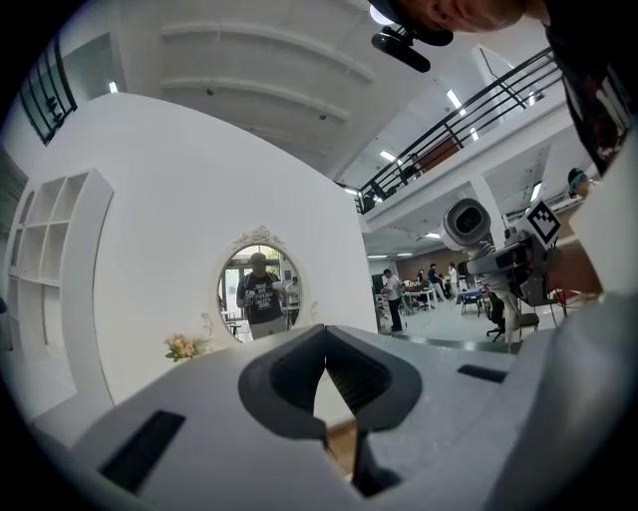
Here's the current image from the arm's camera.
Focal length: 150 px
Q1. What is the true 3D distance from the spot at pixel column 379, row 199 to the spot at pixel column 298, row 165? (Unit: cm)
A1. 344.8 cm.

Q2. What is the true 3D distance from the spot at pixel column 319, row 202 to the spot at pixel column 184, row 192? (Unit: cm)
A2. 89.2 cm.

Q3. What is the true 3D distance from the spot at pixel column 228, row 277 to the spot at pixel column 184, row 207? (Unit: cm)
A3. 46.9 cm.

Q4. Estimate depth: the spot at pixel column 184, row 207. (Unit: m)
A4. 0.637 m.

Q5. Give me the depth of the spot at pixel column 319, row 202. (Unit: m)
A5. 1.106 m.

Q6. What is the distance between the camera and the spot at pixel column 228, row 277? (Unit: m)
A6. 0.693 m.

